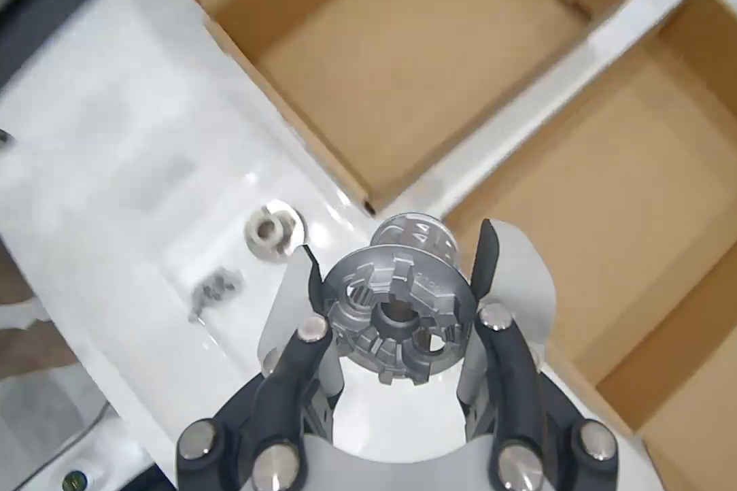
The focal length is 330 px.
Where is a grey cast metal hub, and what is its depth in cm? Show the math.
Position in the image: (398, 299)
Endpoints: (376, 231), (425, 381)
Size in pixels = √((425 − 376)² + (381 − 231)²) = 158 px
True size ≈ 5.7 cm
Depth = focal length × true size / size in pixels = 330 × 5.7 / 158 = 11.9 cm
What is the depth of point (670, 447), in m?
0.22
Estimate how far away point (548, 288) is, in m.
0.10
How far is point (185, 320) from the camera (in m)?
0.30
